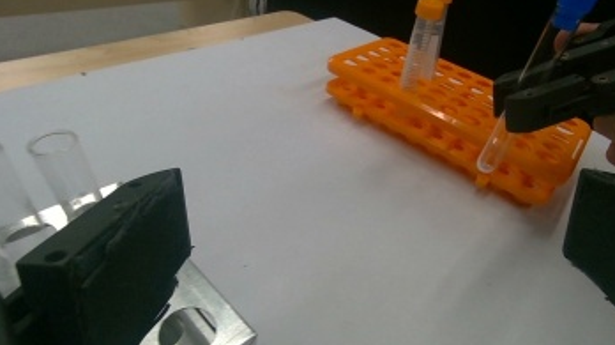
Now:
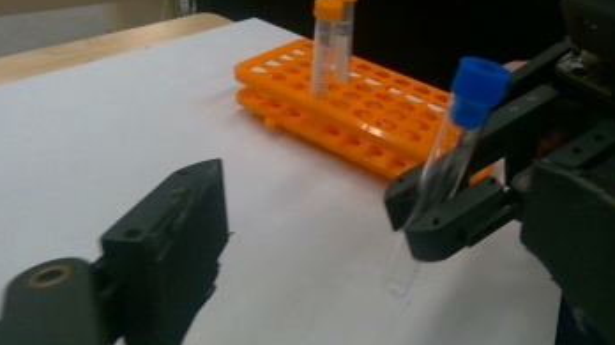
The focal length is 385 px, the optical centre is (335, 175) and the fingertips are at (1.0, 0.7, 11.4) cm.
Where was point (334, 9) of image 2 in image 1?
[436, 9]
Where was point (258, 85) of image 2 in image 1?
[349, 77]
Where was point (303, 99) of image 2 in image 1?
[391, 91]
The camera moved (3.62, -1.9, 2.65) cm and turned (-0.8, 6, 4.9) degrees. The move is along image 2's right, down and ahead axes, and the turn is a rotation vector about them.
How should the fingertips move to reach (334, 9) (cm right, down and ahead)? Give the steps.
In image 1: (436, 9)
Lens distortion: small
With the camera's turn undone = (436, 9) rotated by (0.8, -6, -4.9) degrees = (380, 0)
Parallax in x = 380 - 334 = 46 px
Pixels from centre = 380 - 335 = 45 px
Depth = (focal length · move right - pixels from centre · move ahead) / parallax = (385 · 3.62 - 45 · 2.65) / 46 = (1393.7 - 119.25) / 46 = 1274.45 / 46 = 27.7 cm
Right of the camera = (x - centre x) · depth / focal length = (334 - 335) · 27.7 / 385 = -0.1 cm
Down from the camera = (y - centre y) · depth / focal length = (9 - 175) · 27.7 / 385 = -11.9 cm
From the fingertips = (right, down, depth) - fingertips = (-0.1, -11.9, 27.7) - (1.0, 0.7, 11.4) = (-1.1, -12.6, 16.3) cm
Between the fingers? no
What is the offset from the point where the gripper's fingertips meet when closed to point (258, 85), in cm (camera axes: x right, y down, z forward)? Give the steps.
In image 1: (349, 77)
Lens distortion: small
With the camera's turn undone = (349, 77) rotated by (0.8, -6, -4.9) degrees = (300, 72)
Parallax in x = 300 - 258 = 42 px
Pixels from centre = 300 - 335 = -35 px
Depth = (focal length · move right - pixels from centre · move ahead) / parallax = (385 · 3.62 - (-35) · 2.65) / 42 = (1393.7 - (-92.75)) / 42 = 1486.45 / 42 = 35.4 cm
Right of the camera = (x - centre x) · depth / focal length = (258 - 335) · 35.4 / 385 = -7.1 cm
Down from the camera = (y - centre y) · depth / focal length = (85 - 175) · 35.4 / 385 = -8.3 cm
From the fingertips = (right, down, depth) - fingertips = (-7.1, -8.3, 35.4) - (1.0, 0.7, 11.4) = (-8.1, -9.0, 24.0) cm
Between the fingers? no
